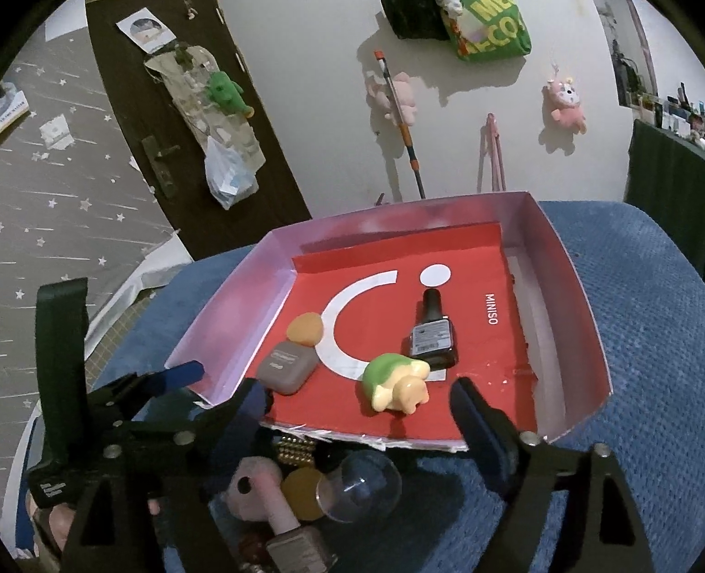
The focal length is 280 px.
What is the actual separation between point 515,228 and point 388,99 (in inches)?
40.82

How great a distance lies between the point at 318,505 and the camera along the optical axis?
13.0 centimetres

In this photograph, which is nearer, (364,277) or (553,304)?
(553,304)

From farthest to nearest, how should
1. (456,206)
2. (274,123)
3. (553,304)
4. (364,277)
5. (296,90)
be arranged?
1. (274,123)
2. (296,90)
3. (364,277)
4. (456,206)
5. (553,304)

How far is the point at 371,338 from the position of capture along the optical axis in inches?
9.78

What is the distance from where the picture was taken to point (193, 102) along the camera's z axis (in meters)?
0.816

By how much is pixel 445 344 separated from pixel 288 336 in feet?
0.490

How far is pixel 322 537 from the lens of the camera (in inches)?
4.90

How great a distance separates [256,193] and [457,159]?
95.3 cm

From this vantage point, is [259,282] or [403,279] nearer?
[403,279]

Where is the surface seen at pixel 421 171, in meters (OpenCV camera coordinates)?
(0.332, -0.564, 1.263)

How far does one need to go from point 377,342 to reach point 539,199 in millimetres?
1345

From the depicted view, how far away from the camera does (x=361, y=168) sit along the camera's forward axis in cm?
135.6

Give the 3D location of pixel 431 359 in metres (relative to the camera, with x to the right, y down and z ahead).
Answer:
(0.057, 0.052, 0.192)

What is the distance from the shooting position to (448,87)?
0.938 meters

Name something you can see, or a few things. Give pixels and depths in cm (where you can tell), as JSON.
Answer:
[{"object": "clear cup", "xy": [360, 487]}, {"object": "pink-walled tray", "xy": [580, 318], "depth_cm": 12.5}, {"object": "black nail polish bottle", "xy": [433, 336], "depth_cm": 20.0}, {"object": "orange round puff", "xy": [305, 328], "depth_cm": 26.3}, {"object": "pink-capped bottle", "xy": [295, 542], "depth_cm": 10.7}, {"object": "grey eye shadow case", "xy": [287, 363], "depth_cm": 22.8}]

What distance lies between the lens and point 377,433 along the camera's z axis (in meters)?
0.174

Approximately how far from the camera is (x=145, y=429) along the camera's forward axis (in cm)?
6.4
